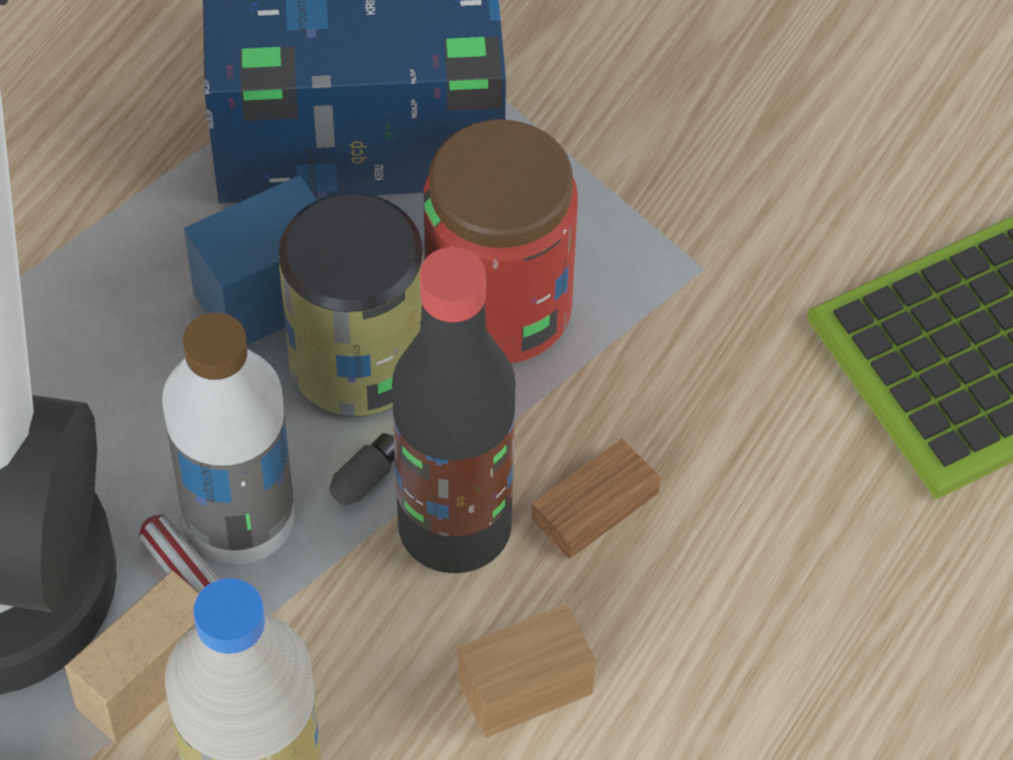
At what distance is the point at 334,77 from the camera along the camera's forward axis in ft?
4.925

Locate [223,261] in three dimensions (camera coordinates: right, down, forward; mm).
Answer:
(-150, -63, 1482)

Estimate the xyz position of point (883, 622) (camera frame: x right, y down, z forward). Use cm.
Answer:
(19.4, 12.5, 144.4)

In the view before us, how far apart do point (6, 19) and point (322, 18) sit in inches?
9.20

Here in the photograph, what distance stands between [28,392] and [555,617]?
285 mm

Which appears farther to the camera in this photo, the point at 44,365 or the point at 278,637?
the point at 44,365

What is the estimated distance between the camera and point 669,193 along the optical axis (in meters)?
1.588

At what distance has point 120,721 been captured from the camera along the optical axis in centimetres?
138.8

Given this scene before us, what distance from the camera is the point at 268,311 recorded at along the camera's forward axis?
1514 millimetres

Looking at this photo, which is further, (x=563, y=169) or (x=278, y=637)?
(x=563, y=169)

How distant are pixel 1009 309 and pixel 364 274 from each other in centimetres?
36.3

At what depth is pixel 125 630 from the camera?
4.533 ft

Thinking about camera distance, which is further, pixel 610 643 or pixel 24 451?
pixel 610 643

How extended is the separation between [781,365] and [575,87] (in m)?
0.221

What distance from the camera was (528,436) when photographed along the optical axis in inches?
59.11

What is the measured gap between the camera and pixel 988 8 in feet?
5.460

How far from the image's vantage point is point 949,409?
58.79 inches
